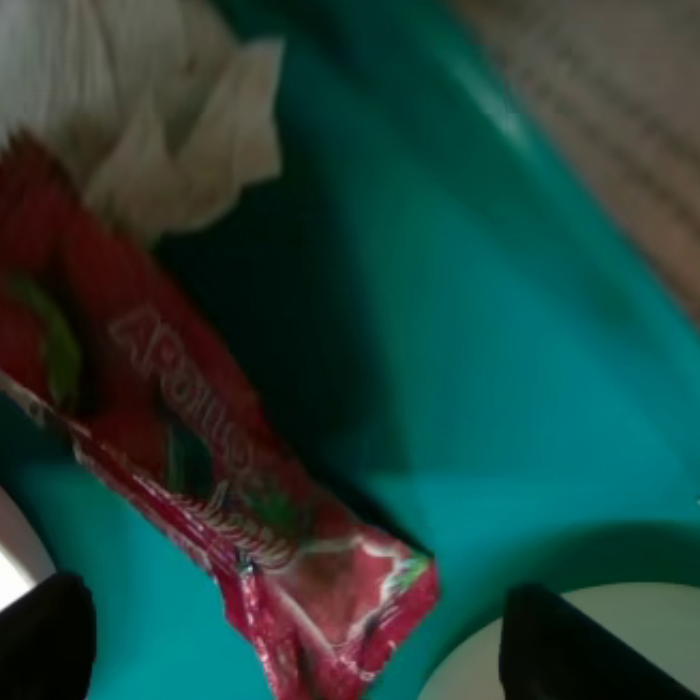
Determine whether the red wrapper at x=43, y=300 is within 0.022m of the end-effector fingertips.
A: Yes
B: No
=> B
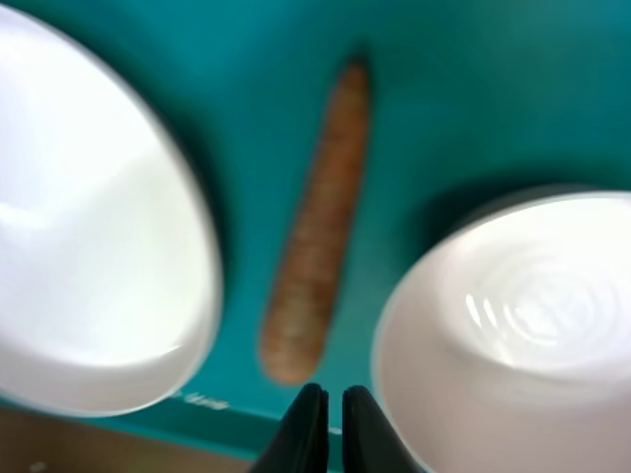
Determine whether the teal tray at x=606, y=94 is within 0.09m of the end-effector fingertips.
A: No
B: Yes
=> A
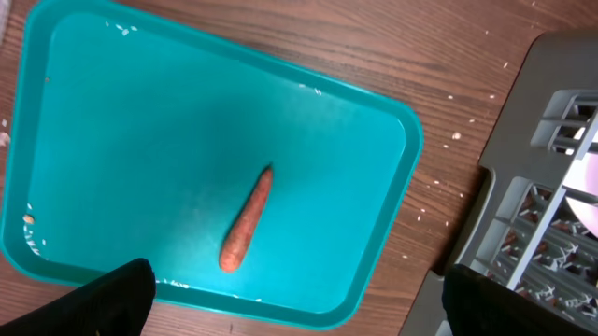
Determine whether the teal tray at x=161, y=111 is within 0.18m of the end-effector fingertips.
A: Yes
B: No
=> B
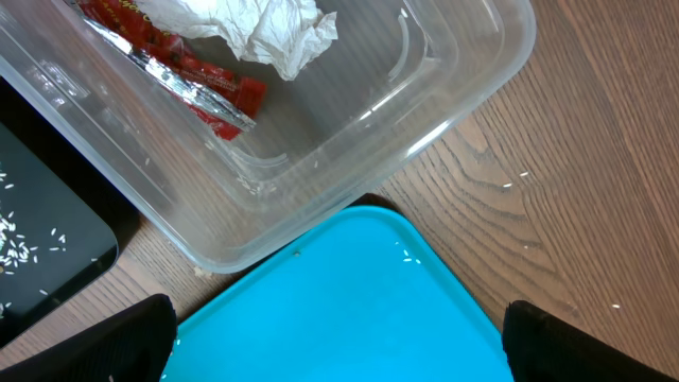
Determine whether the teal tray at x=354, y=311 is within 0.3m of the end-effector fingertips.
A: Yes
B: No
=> A
